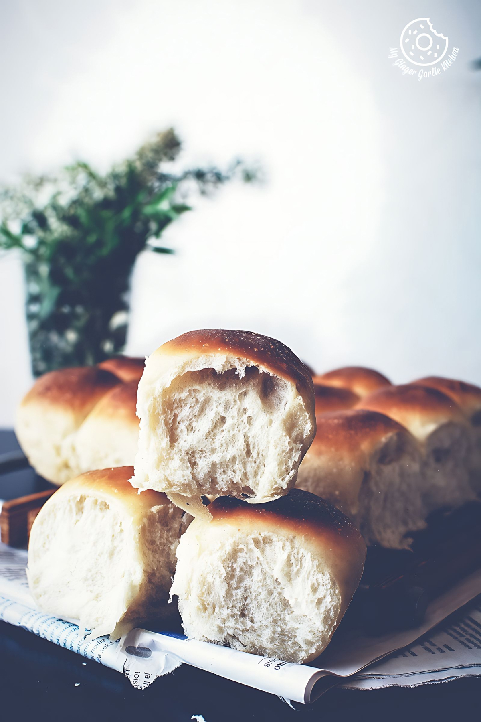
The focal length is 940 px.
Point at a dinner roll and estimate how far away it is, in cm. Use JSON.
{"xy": [269, 575], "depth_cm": 32.6}
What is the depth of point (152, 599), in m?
0.343
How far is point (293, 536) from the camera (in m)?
0.322
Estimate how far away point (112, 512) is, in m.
0.343
